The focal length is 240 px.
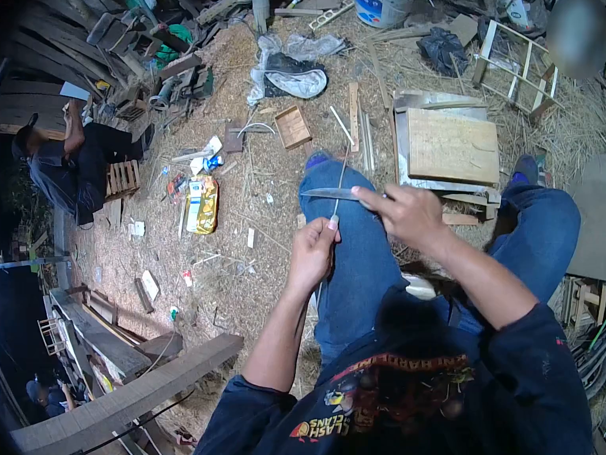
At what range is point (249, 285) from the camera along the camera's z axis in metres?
1.03

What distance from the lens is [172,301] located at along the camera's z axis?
48.56 inches

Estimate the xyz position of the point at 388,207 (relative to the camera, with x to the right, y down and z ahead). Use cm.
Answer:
(12.7, -3.0, 34.7)

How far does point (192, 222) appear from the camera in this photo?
1.14 meters

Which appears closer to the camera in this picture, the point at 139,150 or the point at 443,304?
the point at 443,304

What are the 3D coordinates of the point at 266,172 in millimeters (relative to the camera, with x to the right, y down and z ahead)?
(-155, -231, 998)

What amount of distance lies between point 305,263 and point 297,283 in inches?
1.35

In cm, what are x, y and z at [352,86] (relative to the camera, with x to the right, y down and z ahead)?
(18.9, -58.0, 86.3)

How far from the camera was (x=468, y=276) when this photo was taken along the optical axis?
30.0 cm

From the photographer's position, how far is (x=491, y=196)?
51.8 centimetres

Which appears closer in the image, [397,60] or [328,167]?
[328,167]

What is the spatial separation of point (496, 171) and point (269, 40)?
108.6 cm

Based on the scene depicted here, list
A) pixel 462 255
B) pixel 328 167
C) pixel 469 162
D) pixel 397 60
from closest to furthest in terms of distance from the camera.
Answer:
1. pixel 462 255
2. pixel 328 167
3. pixel 469 162
4. pixel 397 60

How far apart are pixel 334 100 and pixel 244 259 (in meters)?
0.78

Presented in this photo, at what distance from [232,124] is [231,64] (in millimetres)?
335

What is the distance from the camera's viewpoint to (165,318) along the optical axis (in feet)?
4.10

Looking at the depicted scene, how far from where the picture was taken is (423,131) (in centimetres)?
56.9

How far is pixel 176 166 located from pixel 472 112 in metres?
1.40

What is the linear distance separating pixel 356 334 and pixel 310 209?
25.1 cm

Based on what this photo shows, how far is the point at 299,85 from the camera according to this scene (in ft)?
2.95

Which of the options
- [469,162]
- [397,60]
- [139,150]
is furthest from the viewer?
[139,150]

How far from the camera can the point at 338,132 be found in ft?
2.98

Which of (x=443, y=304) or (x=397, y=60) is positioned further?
(x=397, y=60)
